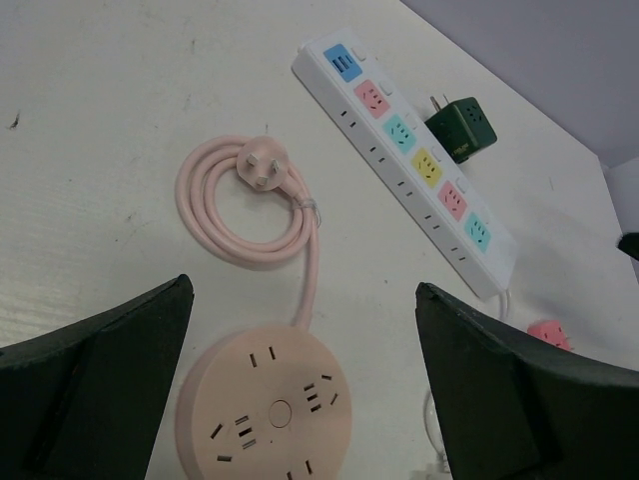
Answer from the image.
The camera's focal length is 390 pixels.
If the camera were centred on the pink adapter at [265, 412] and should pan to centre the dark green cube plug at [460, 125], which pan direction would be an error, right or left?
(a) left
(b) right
a
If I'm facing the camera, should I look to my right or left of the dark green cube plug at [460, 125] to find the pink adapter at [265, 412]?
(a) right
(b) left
a
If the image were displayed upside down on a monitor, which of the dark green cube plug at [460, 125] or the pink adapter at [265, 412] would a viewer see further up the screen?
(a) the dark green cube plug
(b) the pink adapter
b
